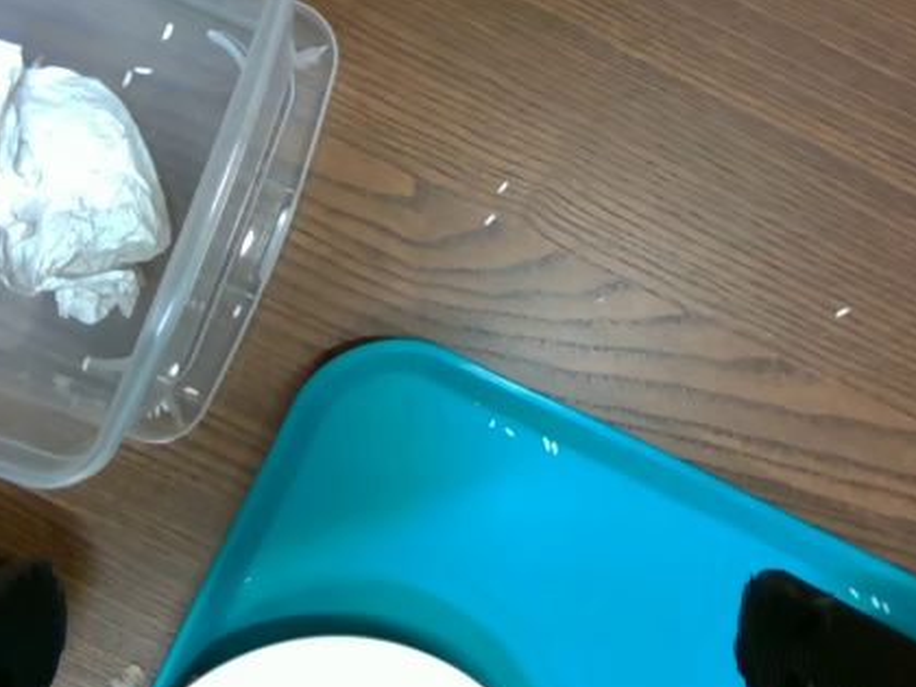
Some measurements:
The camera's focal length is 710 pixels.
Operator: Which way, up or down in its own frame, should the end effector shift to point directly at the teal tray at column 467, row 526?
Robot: Down
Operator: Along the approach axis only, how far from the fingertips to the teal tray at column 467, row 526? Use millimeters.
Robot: About 170 millimeters
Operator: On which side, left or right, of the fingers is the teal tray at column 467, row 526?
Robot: Right
